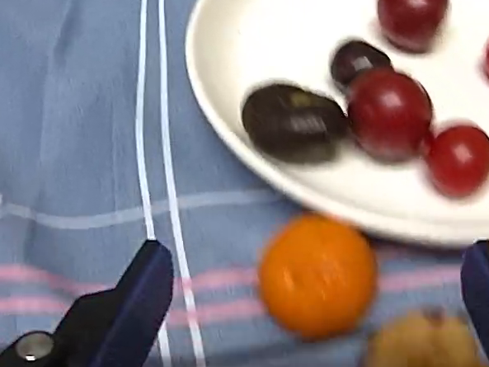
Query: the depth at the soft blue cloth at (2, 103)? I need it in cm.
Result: about 26.3 centimetres
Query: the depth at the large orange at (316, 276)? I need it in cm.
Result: about 16.8 centimetres
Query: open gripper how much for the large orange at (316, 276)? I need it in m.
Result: about 0.043 metres
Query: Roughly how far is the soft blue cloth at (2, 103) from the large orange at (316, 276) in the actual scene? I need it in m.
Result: about 0.219 metres
